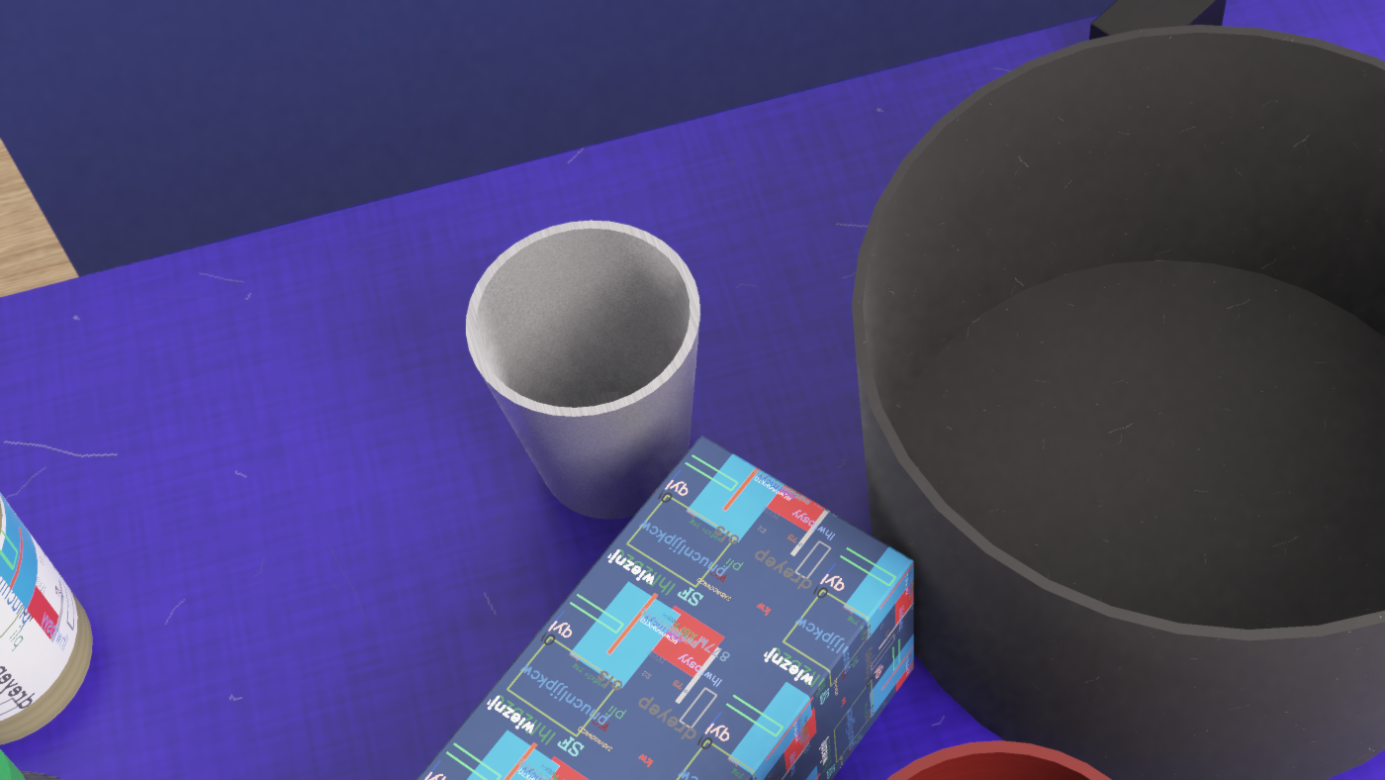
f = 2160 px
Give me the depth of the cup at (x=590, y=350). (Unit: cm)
about 70.1 cm
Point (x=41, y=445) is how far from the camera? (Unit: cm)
about 73.1 cm
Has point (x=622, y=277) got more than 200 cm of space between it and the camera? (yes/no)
no
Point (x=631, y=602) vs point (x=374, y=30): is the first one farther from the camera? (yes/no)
no
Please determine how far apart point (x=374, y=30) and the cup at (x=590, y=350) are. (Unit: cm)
about 48.8 cm
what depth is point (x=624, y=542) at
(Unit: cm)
about 60.9 cm
